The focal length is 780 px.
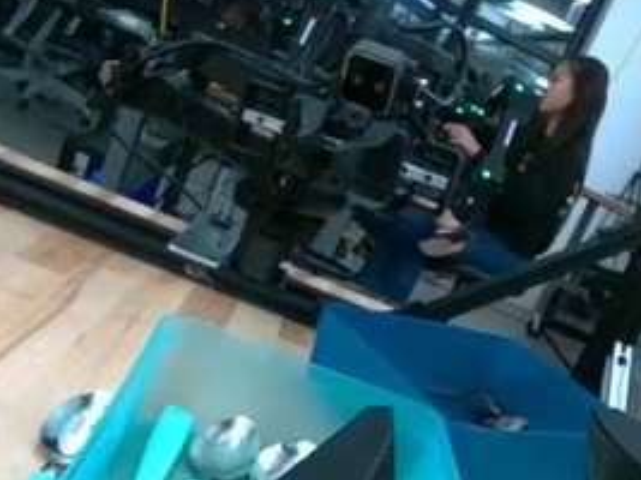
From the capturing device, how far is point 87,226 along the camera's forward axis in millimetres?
759

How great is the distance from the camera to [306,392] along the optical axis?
1.624ft

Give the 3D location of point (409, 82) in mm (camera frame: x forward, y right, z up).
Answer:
(647, 75, 128)

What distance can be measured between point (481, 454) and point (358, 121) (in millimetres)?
280

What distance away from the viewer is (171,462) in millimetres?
426

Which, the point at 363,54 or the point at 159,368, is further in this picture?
the point at 363,54

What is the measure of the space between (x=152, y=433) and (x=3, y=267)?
24.1cm

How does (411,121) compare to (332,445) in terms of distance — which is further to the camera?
(411,121)

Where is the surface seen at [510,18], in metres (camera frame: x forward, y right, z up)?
(4.876, 1.195, 1.383)

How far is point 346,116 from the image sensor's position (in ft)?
2.093

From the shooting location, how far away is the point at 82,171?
8.892 ft

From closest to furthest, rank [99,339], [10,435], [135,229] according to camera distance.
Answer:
[10,435] → [99,339] → [135,229]

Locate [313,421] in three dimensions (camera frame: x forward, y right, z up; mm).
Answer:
(496, -4, -117)

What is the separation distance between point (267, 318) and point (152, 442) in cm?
31.5

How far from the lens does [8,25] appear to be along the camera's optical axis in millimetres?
4868

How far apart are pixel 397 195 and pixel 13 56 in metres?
4.896

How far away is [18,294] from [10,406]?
153mm

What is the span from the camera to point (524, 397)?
717mm

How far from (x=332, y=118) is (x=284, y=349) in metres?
0.203

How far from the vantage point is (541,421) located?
694 mm

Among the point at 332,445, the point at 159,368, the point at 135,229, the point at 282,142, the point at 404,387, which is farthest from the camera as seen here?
the point at 135,229

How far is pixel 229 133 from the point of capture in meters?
0.668
